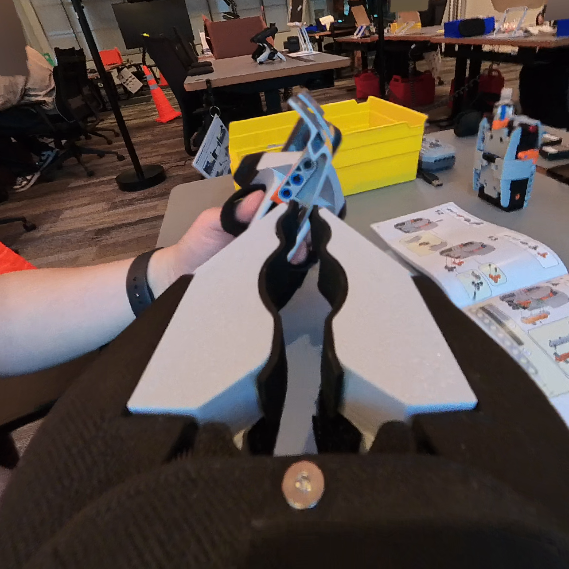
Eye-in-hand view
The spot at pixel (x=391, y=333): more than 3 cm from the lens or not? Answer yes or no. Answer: yes
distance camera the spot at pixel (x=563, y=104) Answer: about 197.9 cm
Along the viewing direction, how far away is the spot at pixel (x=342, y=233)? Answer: about 10.9 cm
